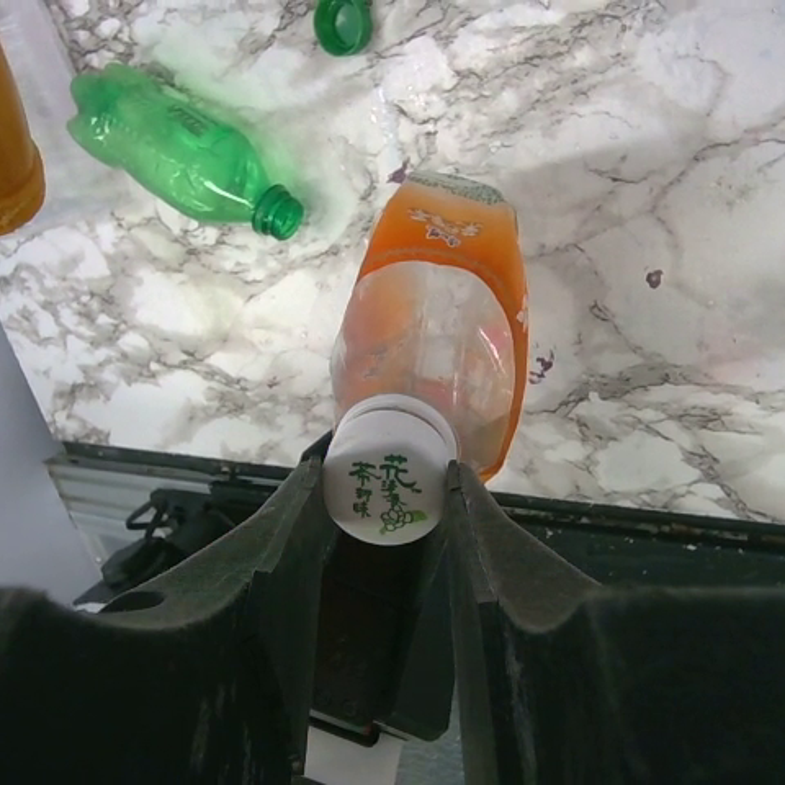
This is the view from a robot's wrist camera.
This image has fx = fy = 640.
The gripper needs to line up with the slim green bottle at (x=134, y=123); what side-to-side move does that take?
Left: 16 cm
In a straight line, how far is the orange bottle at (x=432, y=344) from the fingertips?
Around 5 cm
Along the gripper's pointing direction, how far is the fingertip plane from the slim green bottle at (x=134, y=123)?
Around 29 cm
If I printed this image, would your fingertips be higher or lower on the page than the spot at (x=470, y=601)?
Higher
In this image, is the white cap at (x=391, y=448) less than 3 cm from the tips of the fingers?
Yes
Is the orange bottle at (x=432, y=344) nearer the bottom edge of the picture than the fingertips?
No
